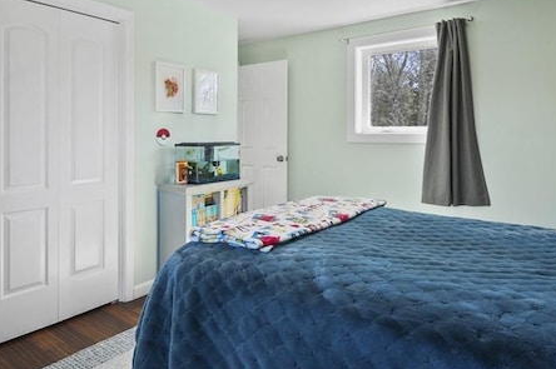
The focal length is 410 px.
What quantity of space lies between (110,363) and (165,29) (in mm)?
2290

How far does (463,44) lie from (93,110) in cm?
295

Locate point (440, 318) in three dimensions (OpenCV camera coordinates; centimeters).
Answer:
(37, 30, 101)

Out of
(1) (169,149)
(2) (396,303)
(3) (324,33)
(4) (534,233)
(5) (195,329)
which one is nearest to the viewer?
(2) (396,303)

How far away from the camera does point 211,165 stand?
3.24 metres

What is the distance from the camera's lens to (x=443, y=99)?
11.7 feet

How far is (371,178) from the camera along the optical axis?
4.07 m

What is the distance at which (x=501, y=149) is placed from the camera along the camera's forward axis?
3507 mm

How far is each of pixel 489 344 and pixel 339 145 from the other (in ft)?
11.1

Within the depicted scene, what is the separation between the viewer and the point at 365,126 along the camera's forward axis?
13.6 ft

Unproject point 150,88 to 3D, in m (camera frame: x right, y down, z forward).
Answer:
(-0.94, -0.71, 2.91)

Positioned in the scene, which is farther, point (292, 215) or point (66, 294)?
point (66, 294)

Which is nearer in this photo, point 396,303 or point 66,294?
point 396,303

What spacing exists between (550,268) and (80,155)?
245cm

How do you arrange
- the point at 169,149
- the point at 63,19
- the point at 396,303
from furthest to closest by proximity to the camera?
the point at 169,149 > the point at 63,19 > the point at 396,303

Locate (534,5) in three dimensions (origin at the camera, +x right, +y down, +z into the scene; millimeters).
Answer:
(1921, -1363, 3267)

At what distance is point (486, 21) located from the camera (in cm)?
344

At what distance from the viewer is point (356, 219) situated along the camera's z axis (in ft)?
6.45

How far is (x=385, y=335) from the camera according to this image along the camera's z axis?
1.02m

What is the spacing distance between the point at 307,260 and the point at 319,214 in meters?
0.60

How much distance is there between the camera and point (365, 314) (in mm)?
1068

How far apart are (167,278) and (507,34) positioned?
3291 millimetres

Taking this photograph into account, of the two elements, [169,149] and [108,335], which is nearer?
[108,335]
